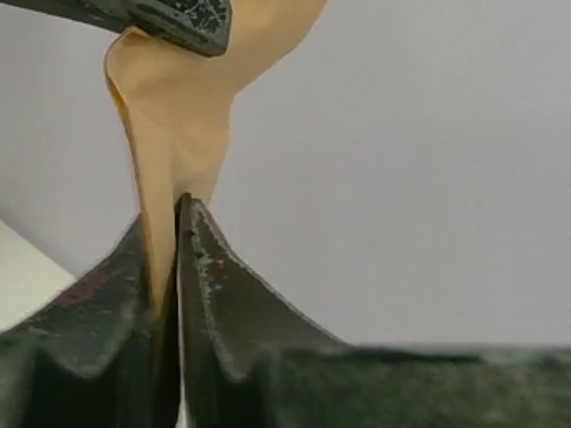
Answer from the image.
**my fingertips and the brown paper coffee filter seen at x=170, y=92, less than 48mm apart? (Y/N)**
Y

